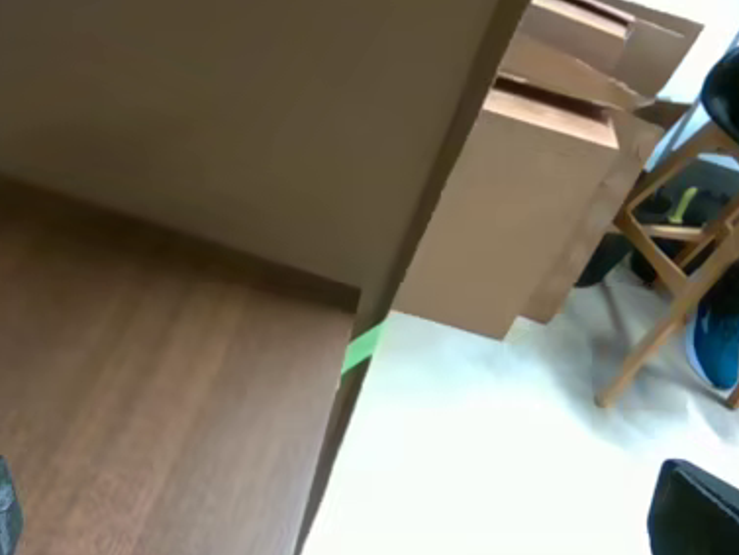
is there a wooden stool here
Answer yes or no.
yes
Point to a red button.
I can't find the red button in this picture.
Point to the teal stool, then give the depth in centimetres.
I don't see a teal stool.
